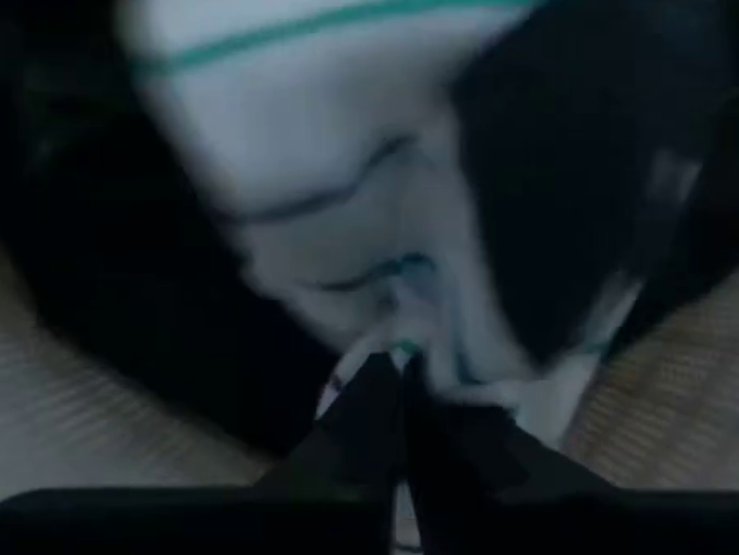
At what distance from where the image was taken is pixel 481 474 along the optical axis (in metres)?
0.062

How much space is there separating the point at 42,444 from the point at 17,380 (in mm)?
34

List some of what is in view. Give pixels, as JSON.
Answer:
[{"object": "striped sock", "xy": [391, 340]}, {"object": "dark clothes", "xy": [143, 265]}]

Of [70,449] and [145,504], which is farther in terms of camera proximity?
[70,449]

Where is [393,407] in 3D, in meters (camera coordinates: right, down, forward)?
(0.003, 0.019, 0.080)

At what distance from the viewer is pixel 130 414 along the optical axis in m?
0.262

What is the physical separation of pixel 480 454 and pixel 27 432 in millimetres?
270

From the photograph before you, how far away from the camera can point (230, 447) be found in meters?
0.264

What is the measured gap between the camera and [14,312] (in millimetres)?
261

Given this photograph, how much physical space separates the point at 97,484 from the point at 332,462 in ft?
0.809

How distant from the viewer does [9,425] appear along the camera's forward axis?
257 millimetres

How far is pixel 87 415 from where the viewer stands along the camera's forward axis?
0.260 m

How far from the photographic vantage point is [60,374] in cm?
26.1

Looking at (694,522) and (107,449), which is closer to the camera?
(694,522)

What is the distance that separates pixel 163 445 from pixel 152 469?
0.013 metres

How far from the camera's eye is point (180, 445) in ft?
0.861

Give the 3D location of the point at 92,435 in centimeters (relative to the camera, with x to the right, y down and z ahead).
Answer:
(-13.7, 7.8, 25.9)
